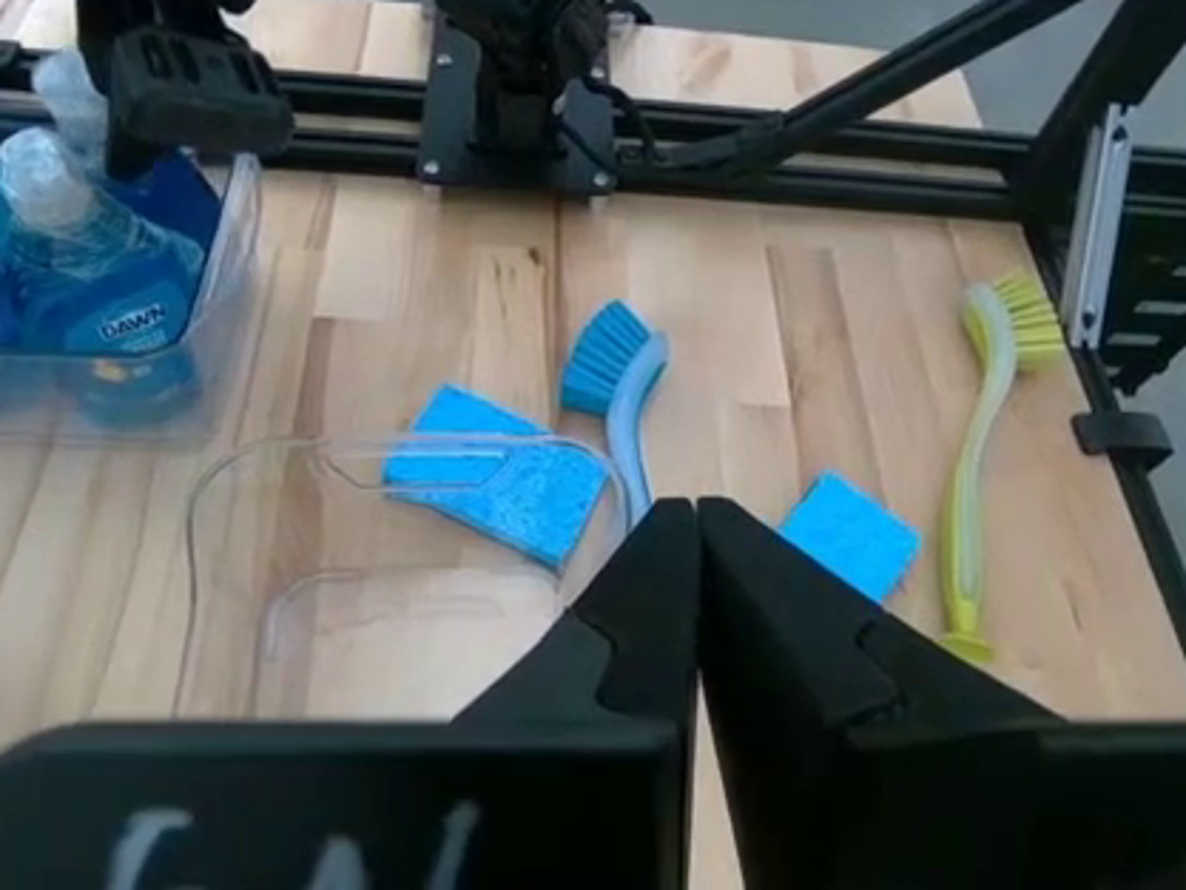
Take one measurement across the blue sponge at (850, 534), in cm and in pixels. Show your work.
Real size ≈ 6.2 cm
Opposite edges: (803, 500), (902, 572)
Size in the image = √((902 − 803)² + (572 − 500)²) = 122 px
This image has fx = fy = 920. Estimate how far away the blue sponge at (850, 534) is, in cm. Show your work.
Depth = focal length × real size / size in the image = 920 × 6.2 / 122 = 46.8 cm
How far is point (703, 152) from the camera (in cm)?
60.3
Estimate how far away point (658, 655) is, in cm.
6.7
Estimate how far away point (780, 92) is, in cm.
70.1
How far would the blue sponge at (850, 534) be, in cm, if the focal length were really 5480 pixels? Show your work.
Depth = focal length × real size / size in the image = 5480 × 6.2 / 122 = 278.5 cm
